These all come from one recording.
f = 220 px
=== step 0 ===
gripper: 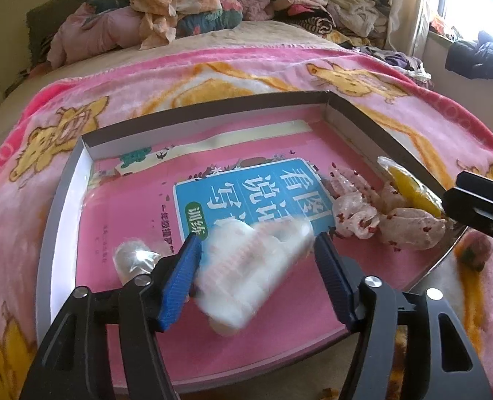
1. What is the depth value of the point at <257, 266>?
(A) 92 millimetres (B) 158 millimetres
A
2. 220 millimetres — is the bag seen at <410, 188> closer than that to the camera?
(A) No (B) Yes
B
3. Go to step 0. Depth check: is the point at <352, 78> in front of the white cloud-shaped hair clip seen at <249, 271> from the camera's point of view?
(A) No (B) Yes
A
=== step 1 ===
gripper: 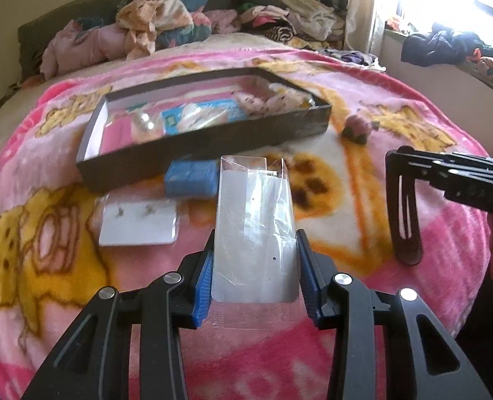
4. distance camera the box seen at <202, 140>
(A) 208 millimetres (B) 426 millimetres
A
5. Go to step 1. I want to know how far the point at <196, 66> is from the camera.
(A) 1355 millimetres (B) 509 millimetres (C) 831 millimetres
B
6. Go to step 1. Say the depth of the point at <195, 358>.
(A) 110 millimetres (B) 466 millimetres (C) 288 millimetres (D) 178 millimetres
A
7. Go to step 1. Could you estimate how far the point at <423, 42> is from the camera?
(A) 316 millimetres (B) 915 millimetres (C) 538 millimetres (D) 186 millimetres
B
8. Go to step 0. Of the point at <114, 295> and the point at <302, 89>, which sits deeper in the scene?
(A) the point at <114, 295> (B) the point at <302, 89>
B
